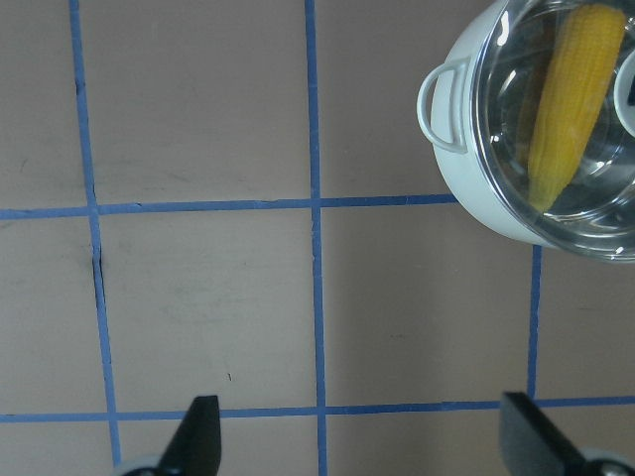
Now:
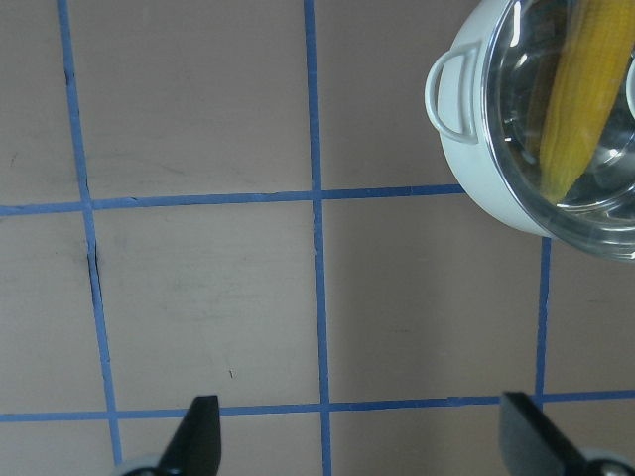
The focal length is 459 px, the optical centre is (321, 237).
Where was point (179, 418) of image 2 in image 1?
[178, 420]
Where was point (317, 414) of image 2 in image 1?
[314, 417]
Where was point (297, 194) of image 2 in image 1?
[296, 202]
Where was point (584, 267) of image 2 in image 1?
[574, 275]
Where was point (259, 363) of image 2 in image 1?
[257, 366]
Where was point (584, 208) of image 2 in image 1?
[571, 217]
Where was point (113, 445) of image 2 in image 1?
[112, 446]
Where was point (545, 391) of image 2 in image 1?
[536, 396]
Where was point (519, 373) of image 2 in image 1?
[511, 378]
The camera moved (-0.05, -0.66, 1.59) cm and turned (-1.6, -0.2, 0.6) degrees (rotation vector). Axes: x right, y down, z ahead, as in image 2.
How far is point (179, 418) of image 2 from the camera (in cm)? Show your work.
In image 1: (178, 420)
Lens distortion: small
Corrected for the turn = (178, 420) rotated by (1.6, 0.2, -0.6) degrees = (183, 407)
Shift in y = 407 - 418 = -11 px
Pixels from centre = 407 - 237 = 170 px
Depth = (focal length * move down - pixels from centre * move ahead) / shift = (459 * (-0.66) - 170 * 1.59) / (-11) = (-302.94 - 270.3) / (-11) = -573.24 / (-11) = 52.1 cm
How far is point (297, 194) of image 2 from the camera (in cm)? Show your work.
In image 1: (296, 202)
Lens distortion: small
Corrected for the turn = (296, 202) rotated by (1.6, 0.2, -0.6) degrees = (297, 189)
Shift in y = 189 - 194 = -5 px, too small to triangulate
Estimated depth: about 47.5 cm
